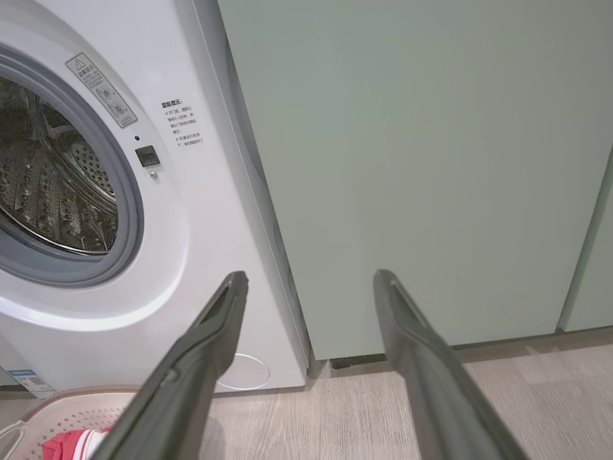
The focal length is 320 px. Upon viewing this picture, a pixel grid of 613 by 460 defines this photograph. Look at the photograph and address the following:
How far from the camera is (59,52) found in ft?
1.128

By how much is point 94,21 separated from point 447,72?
1.176ft

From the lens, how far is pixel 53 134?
76.8 centimetres

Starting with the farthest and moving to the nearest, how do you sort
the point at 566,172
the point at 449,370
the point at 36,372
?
1. the point at 36,372
2. the point at 566,172
3. the point at 449,370

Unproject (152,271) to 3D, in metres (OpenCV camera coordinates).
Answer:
(-0.241, 0.066, 0.483)

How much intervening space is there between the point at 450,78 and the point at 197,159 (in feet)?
0.963

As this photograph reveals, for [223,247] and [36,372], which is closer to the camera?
[223,247]

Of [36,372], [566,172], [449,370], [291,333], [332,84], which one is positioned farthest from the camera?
[36,372]

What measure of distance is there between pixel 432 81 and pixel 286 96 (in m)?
0.157

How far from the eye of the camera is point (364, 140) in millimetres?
372

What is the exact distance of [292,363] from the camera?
21.95 inches

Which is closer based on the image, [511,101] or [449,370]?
[449,370]

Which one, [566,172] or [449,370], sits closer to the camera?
[449,370]

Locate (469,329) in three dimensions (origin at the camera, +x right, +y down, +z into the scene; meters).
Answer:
(0.279, 0.171, 0.516)

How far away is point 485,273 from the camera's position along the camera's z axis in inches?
18.06

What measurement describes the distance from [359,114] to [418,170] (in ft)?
0.330

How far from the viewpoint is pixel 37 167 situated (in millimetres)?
727

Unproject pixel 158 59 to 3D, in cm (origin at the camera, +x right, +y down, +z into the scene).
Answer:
(-15.0, -17.2, 32.7)

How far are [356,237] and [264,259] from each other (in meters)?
0.135

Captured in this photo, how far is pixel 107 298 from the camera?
20.39 inches

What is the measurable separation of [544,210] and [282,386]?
1.737 feet

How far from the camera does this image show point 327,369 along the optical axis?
0.651 m

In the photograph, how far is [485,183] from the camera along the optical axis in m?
0.393
